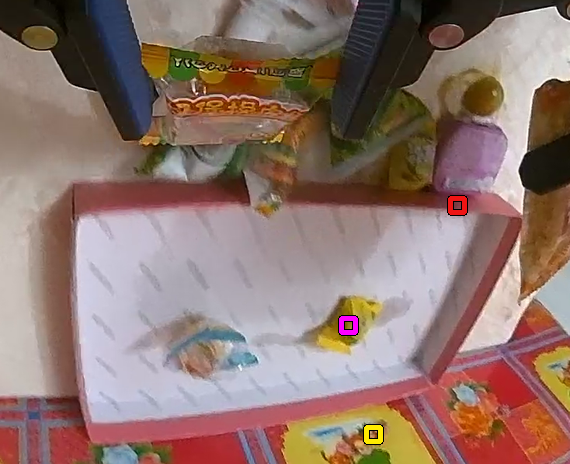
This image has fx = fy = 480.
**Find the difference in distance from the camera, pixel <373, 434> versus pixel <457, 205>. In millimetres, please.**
60 millimeters

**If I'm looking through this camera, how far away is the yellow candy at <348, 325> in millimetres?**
312 millimeters

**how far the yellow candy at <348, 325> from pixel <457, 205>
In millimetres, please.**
106 millimeters

